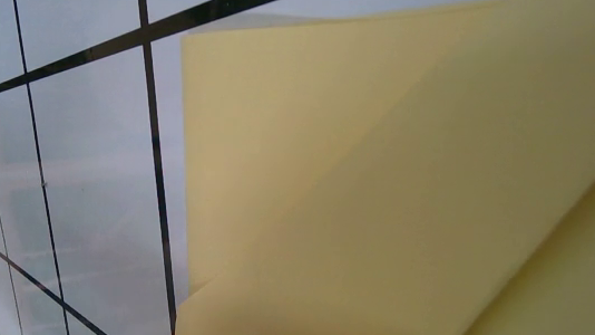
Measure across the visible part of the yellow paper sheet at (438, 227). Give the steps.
Real span: about 2.8 cm
Edge pixels: (358, 143), (497, 290)
Apparent span = sqrt((497 - 358)^2 + (290 - 143)^2) = 202 px
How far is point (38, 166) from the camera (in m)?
0.191
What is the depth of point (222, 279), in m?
0.102
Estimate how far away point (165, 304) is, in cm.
12.6
